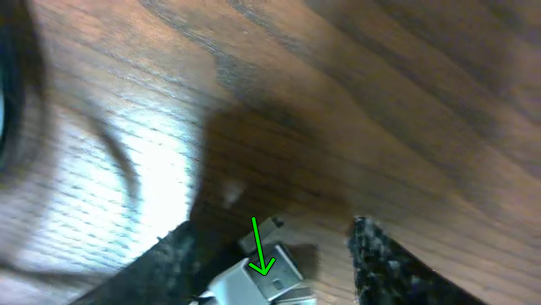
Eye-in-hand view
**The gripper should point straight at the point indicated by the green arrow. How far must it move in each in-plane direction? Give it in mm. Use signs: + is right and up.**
(-1, -11)

